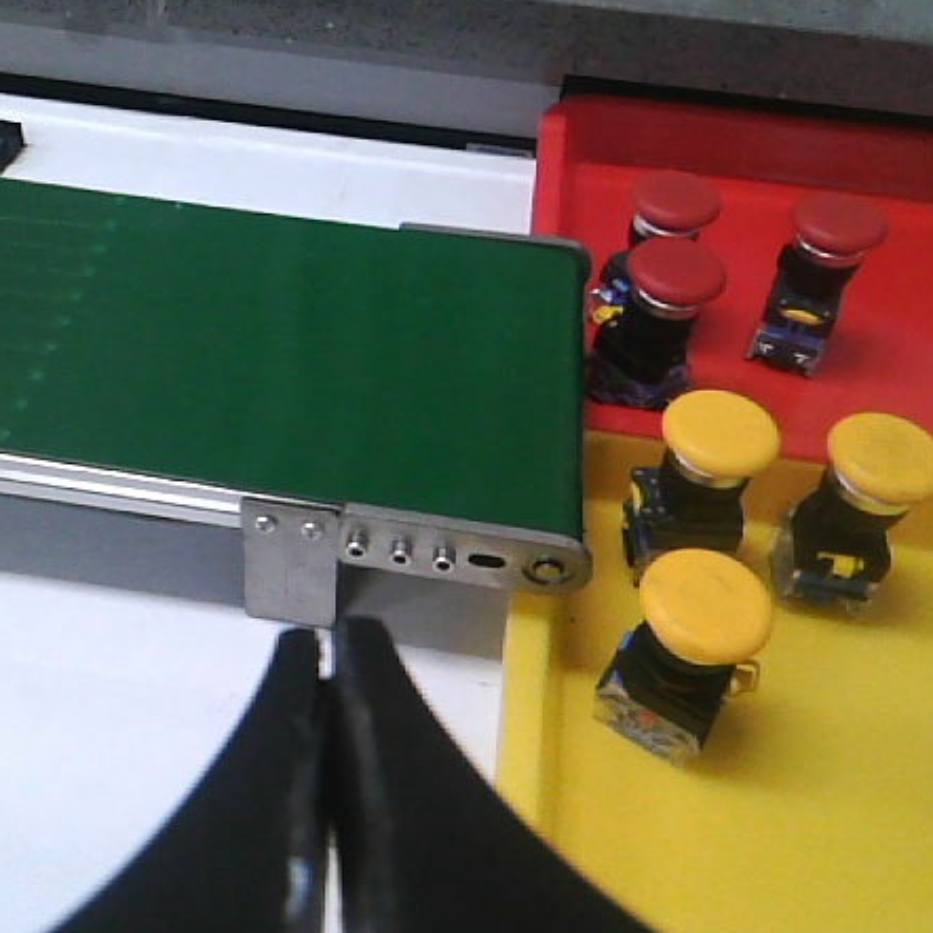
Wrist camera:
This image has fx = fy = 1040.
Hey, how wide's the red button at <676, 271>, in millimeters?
36 millimetres

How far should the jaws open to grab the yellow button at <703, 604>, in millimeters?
37 millimetres

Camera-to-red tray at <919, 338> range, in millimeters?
494 millimetres

